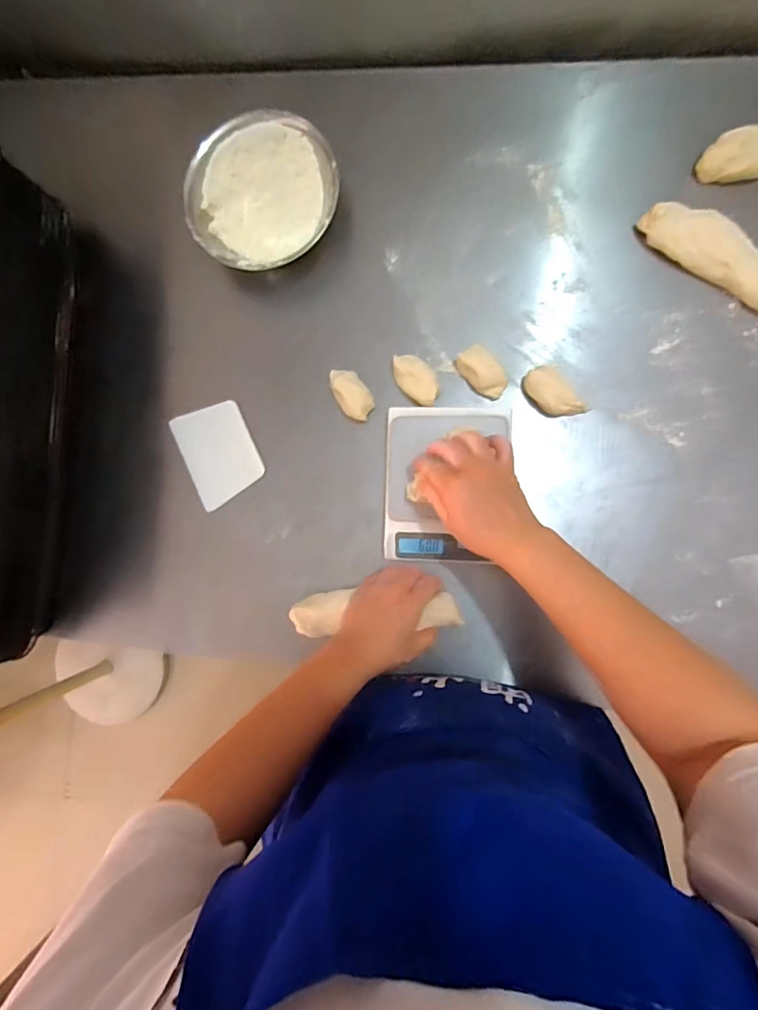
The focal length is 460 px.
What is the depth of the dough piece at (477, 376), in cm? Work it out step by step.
Endpoints: (462, 351), (501, 396)
Physical size ≈ 7.2 cm
Size in the image = √((501 − 462)² + (396 − 351)²) = 60 px
Distance = focal length × physical size ÷ size in the image = 460 × 7.2 ÷ 60 = 55.2 cm
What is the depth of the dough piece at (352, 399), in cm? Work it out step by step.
Endpoints: (333, 369), (365, 422)
Physical size ≈ 7.6 cm
Size in the image = √((365 − 333)² + (422 − 369)²) = 62 px
Distance = focal length × physical size ÷ size in the image = 460 × 7.6 ÷ 62 = 56.4 cm
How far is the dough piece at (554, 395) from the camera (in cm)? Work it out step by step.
Endpoints: (532, 368), (571, 416)
Physical size ≈ 7.4 cm
Size in the image = √((571 − 532)² + (416 − 368)²) = 62 px
Distance = focal length × physical size ÷ size in the image = 460 × 7.4 ÷ 62 = 54.9 cm
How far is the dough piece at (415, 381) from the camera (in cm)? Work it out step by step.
Endpoints: (393, 356), (435, 402)
Physical size ≈ 7.6 cm
Size in the image = √((435 − 393)² + (402 − 356)²) = 62 px
Distance = focal length × physical size ÷ size in the image = 460 × 7.6 ÷ 62 = 56.4 cm
